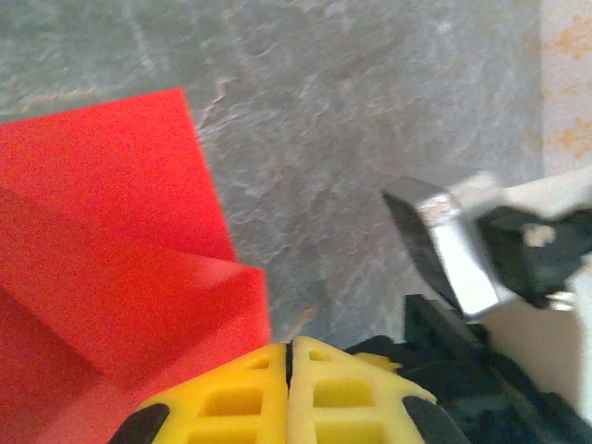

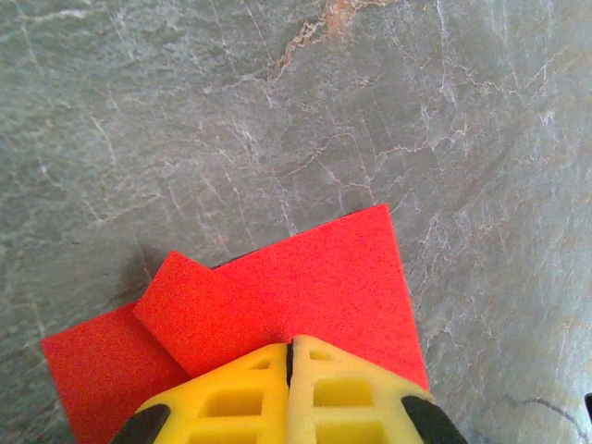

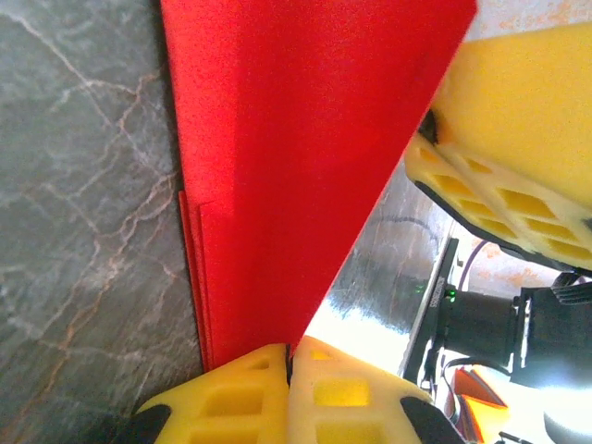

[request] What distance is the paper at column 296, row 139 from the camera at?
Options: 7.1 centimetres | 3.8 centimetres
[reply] 7.1 centimetres
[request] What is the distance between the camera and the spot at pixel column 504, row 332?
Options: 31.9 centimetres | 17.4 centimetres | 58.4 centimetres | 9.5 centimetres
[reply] 31.9 centimetres
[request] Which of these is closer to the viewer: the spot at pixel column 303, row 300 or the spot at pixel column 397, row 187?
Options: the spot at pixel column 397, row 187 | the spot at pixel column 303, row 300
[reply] the spot at pixel column 303, row 300
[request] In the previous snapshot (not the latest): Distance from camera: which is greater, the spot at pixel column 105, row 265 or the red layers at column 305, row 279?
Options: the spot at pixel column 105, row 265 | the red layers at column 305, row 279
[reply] the red layers at column 305, row 279
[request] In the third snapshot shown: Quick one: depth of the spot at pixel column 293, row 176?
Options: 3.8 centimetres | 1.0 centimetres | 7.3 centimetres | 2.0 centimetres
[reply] 7.3 centimetres
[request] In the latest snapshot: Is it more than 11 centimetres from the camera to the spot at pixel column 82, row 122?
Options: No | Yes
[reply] No
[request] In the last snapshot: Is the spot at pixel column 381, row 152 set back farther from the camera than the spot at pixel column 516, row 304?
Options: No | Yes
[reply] No
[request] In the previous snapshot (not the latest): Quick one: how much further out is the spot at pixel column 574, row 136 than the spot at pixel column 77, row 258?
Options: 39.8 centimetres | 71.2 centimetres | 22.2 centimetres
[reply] 22.2 centimetres
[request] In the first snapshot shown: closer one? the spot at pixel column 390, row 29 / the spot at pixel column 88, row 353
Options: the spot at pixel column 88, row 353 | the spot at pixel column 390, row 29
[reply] the spot at pixel column 88, row 353
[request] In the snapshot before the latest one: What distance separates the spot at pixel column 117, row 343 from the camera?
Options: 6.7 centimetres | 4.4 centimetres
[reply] 6.7 centimetres
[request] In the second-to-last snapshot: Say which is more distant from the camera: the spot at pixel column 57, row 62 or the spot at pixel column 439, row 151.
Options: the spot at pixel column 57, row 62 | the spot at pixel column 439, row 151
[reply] the spot at pixel column 439, row 151
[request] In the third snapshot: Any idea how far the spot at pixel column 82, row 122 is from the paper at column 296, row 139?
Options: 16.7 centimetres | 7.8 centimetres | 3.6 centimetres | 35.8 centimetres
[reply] 3.6 centimetres
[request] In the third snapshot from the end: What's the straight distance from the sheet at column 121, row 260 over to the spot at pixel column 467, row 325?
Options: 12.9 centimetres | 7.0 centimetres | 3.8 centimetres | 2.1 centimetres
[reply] 12.9 centimetres
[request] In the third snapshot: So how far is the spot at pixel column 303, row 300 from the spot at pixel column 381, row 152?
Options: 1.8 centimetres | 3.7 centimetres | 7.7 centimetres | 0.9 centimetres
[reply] 3.7 centimetres
